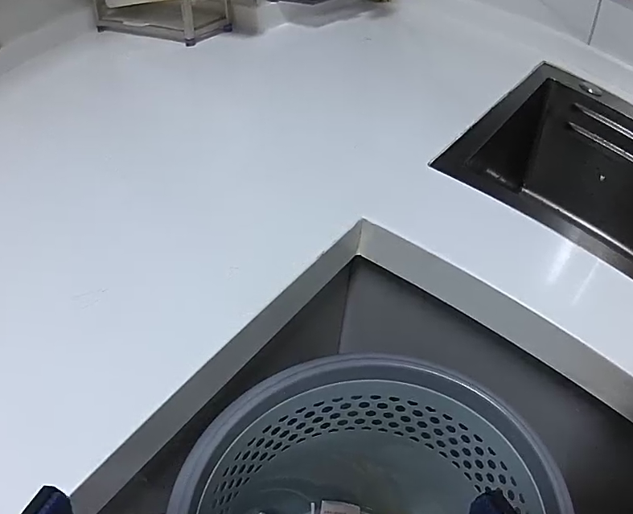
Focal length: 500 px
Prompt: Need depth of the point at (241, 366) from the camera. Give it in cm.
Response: 29

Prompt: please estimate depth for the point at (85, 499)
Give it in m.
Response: 0.20

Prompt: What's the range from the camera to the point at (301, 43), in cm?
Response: 60

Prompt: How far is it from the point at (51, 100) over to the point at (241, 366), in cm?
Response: 41

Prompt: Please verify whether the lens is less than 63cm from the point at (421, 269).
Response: Yes

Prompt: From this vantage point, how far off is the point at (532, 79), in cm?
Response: 60

